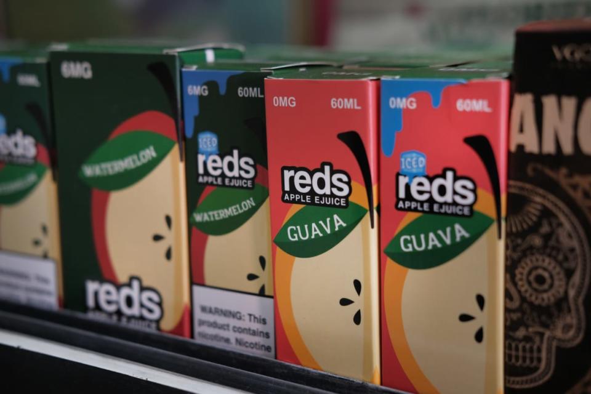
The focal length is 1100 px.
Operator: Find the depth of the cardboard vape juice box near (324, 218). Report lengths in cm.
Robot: Around 41.5 centimeters.
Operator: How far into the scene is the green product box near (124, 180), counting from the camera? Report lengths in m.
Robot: The green product box near (124, 180) sits about 0.471 meters away.
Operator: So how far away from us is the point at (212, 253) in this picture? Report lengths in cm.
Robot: About 45.4 centimeters.
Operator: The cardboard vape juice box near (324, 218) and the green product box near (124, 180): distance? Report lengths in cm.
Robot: Looks like 10.2 centimeters.
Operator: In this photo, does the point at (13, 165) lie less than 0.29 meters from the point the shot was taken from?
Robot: Nope.
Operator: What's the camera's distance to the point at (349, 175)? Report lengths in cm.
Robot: 40.6 centimeters, roughly.
